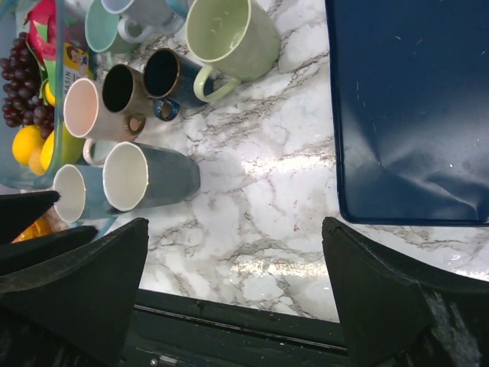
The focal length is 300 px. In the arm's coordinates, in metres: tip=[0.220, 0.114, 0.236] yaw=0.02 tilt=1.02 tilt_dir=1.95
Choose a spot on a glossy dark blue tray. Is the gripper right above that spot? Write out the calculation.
Glossy dark blue tray: at (409, 59)
Going straight down, the gripper lands at: (338, 209)
Offset right in the image: about 0.078 m
Offset up in the image: about 0.155 m
Image right, in the arm's axes = (cos(yaw), sin(yaw)) = (cos(0.02), sin(0.02)) = (1.000, 0.020)
Image up, in the arm's axes = (-sin(yaw), cos(yaw)) = (-0.020, 1.000)
Move = offset right * image right + offset up * image up = 0.078 * (1.000, 0.020) + 0.155 * (-0.020, 1.000) = (0.075, 0.157) m
New position = tip + move = (0.220, 0.114) + (0.075, 0.157) = (0.295, 0.271) m
Distance to move = sqrt(0.075^2 + 0.157^2) = 0.174 m
Lined up (within 0.02 m)? 0.174 >= 0.02, so no
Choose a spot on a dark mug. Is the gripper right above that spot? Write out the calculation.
Dark mug: at (169, 74)
Going straight down, the gripper lands at: (338, 209)
Offset right in the image: about -0.214 m
Offset up in the image: about 0.188 m
Image right, in the arm's axes = (cos(yaw), sin(yaw)) = (cos(0.02), sin(0.02)) = (1.000, 0.020)
Image up, in the arm's axes = (-sin(yaw), cos(yaw)) = (-0.020, 1.000)
Move = offset right * image right + offset up * image up = -0.214 * (1.000, 0.020) + 0.188 * (-0.020, 1.000) = (-0.218, 0.184) m
New position = tip + move = (0.220, 0.114) + (-0.218, 0.184) = (0.002, 0.298) m
Distance to move = sqrt((-0.218)^2 + 0.184^2) = 0.285 m
Lined up (within 0.02 m)? 0.285 >= 0.02, so no
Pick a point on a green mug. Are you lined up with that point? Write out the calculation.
Green mug: at (238, 53)
Going straight down, the gripper lands at: (338, 209)
Offset right in the image: about -0.081 m
Offset up in the image: about 0.170 m
Image right, in the arm's axes = (cos(yaw), sin(yaw)) = (cos(0.02), sin(0.02)) = (1.000, 0.020)
Image up, in the arm's axes = (-sin(yaw), cos(yaw)) = (-0.020, 1.000)
Move = offset right * image right + offset up * image up = -0.081 * (1.000, 0.020) + 0.170 * (-0.020, 1.000) = (-0.084, 0.168) m
New position = tip + move = (0.220, 0.114) + (-0.084, 0.168) = (0.136, 0.282) m
Distance to move = sqrt((-0.084)^2 + 0.168^2) = 0.188 m
Lined up (within 0.02 m)? 0.188 >= 0.02, so no
